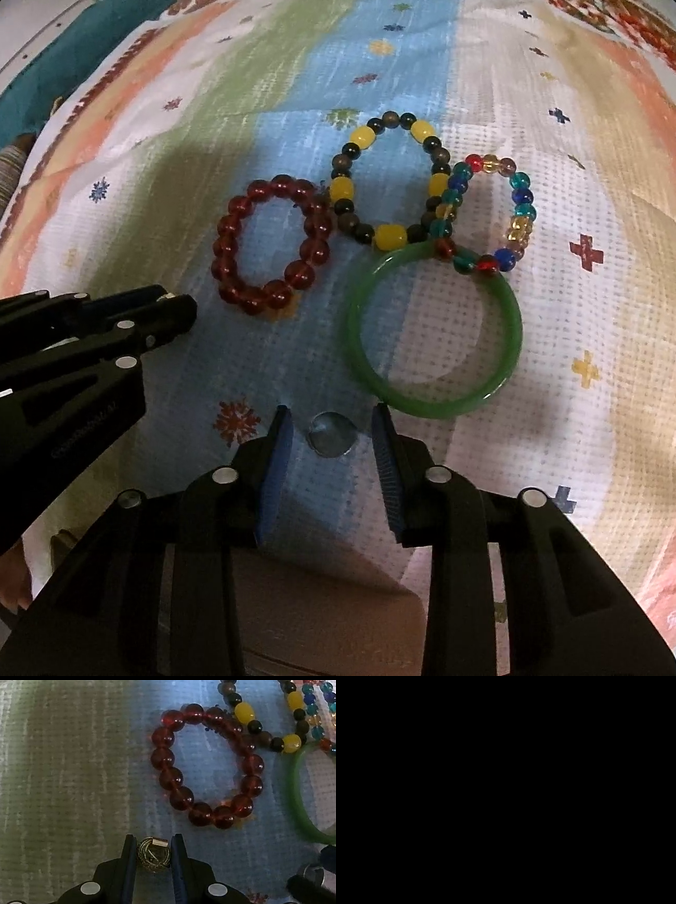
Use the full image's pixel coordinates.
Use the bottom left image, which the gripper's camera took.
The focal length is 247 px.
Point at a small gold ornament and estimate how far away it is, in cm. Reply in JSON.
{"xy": [153, 859], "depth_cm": 12.1}
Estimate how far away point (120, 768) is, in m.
0.138
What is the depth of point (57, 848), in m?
0.122
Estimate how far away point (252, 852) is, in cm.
12.9
